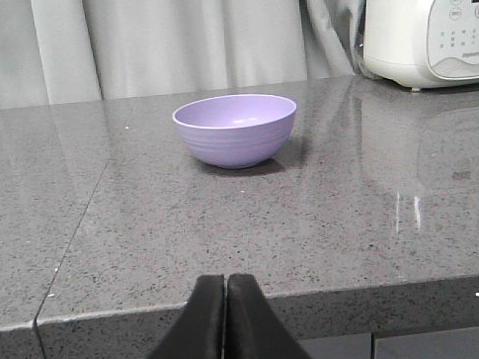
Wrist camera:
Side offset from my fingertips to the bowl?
Right by 1.0 cm
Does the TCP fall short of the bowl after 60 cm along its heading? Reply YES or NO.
NO
